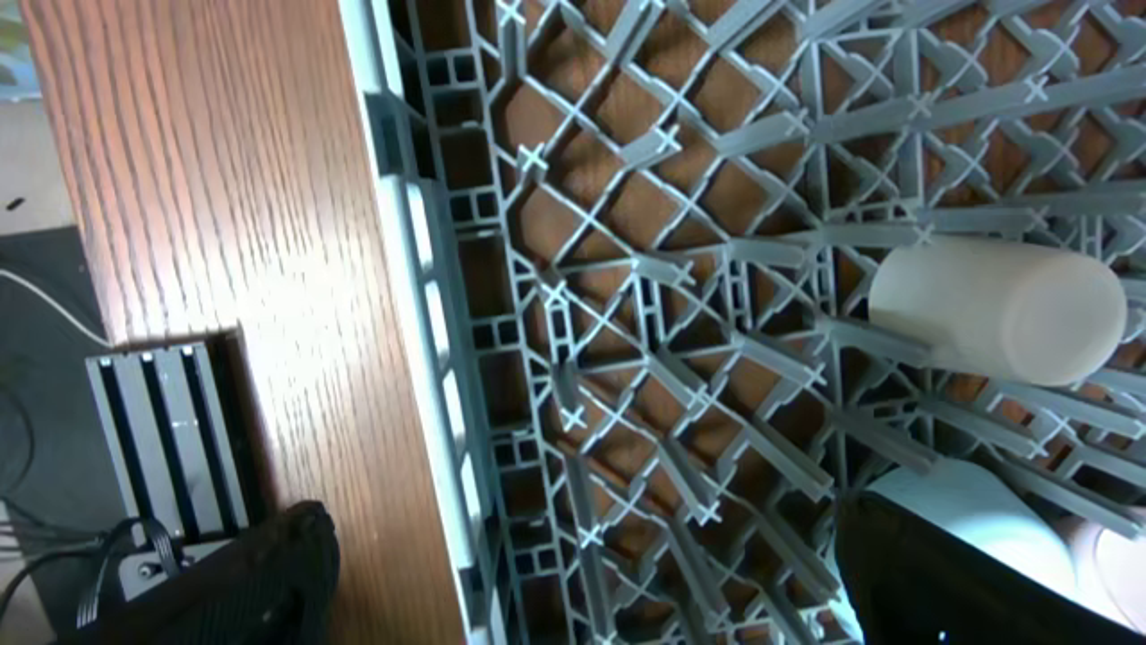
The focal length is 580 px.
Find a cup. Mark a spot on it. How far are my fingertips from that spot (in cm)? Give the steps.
Where the fingertips would meet: pixel (571, 530), depth ≈ 9.5 cm
Cup: pixel (1003, 314), depth ≈ 24.2 cm
Ahead = object depth - fingertip depth = 24.2 - 9.5 = 14.7 cm
Right of the fingertips ≈ 18.0 cm
Down from the fingertips ≈ -3.8 cm
Total distance = √(ahead² + right² + down²) = √(14.7² + 18.0² + (-3.8)²) = 23.5 cm
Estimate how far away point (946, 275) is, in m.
0.275
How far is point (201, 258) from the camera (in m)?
0.308
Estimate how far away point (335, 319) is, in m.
0.319
